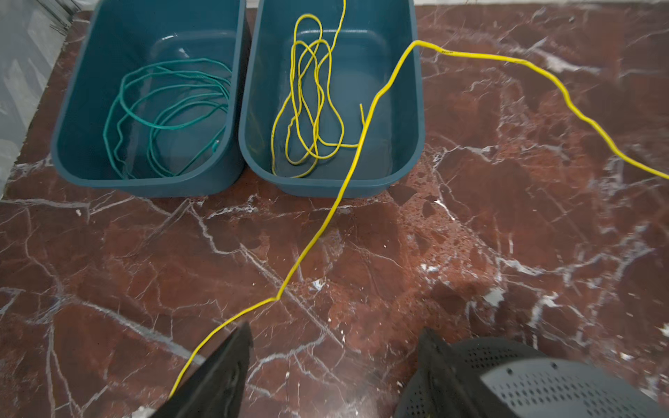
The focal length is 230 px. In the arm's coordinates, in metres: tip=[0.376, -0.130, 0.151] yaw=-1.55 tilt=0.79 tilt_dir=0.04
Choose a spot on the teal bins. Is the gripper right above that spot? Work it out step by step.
Teal bins: pixel (145, 182)
Spot straight below the gripper: (333, 314)
Error right in the image ≈ -0.158 m
Error up in the image ≈ 0.102 m
Image right, in the arm's axes = (cos(yaw), sin(yaw)) = (cos(-1.55), sin(-1.55)) = (0.021, -1.000)
Image up, in the arm's axes = (-sin(yaw), cos(yaw)) = (1.000, 0.021)
Move = error right * image right + error up * image up = -0.158 * (0.021, -1.000) + 0.102 * (1.000, 0.021) = (0.099, 0.160) m
Target = tip + move = (0.376, -0.130) + (0.099, 0.160) = (0.475, 0.030) m
Length of the move = sqrt(0.099^2 + 0.160^2) = 0.188 m
Lined up (within 0.02 m)? 0.188 >= 0.02, so no
